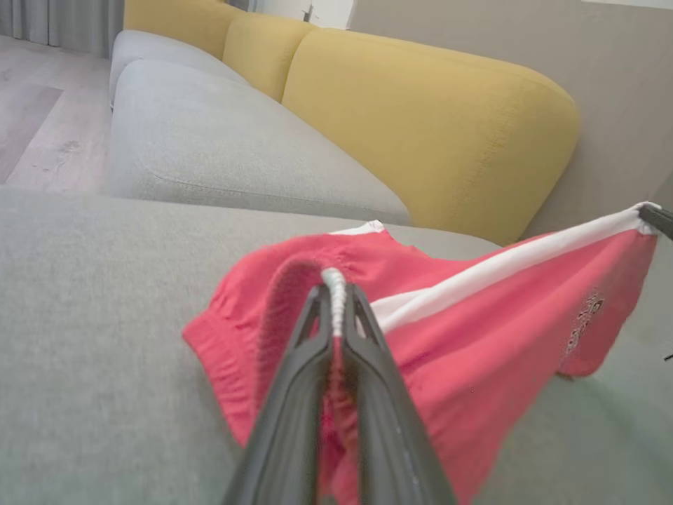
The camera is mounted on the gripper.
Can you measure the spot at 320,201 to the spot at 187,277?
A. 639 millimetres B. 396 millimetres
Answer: B
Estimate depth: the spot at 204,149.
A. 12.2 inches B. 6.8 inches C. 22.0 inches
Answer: C
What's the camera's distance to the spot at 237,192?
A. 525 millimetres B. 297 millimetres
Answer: A
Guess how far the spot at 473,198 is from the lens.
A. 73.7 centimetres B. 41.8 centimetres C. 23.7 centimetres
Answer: A
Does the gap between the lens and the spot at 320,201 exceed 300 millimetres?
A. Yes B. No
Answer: A
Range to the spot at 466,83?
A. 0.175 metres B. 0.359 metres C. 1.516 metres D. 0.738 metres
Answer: D
